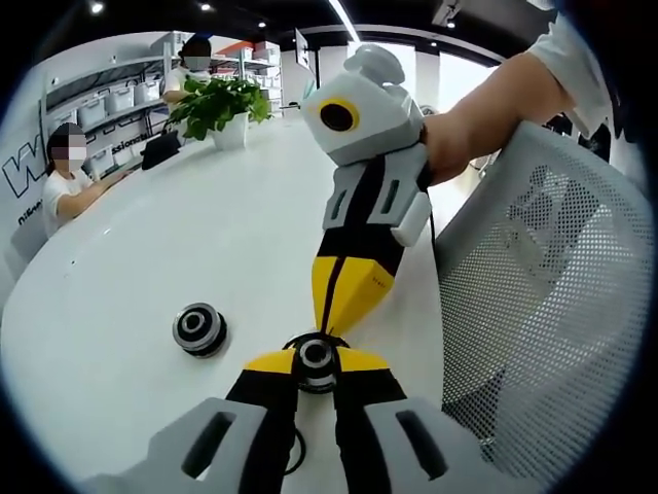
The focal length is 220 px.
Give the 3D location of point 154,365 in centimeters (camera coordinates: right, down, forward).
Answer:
(-14.0, 9.4, 11.8)

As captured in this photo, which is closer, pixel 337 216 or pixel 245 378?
pixel 245 378

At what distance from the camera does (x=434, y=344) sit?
14.1 centimetres

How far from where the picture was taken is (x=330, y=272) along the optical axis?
0.429ft

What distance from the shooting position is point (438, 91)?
3.507m

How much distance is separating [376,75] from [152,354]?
0.273 metres

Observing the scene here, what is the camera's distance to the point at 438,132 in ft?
0.484

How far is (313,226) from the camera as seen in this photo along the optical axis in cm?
26.2

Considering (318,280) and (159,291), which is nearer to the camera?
(318,280)

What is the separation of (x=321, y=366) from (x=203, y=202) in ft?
1.127

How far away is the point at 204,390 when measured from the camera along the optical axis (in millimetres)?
112

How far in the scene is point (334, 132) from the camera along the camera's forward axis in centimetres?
13.5

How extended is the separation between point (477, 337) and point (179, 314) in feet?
0.792

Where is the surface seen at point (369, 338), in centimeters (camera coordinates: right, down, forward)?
(3.2, 6.5, 15.1)

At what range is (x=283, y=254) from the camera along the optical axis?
223 millimetres

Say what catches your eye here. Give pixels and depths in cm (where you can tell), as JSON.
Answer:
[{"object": "mesh chair", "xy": [535, 310]}, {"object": "wheel", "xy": [316, 356], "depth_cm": 12.4}]

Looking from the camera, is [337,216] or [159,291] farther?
[159,291]

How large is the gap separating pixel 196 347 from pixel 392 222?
150 mm
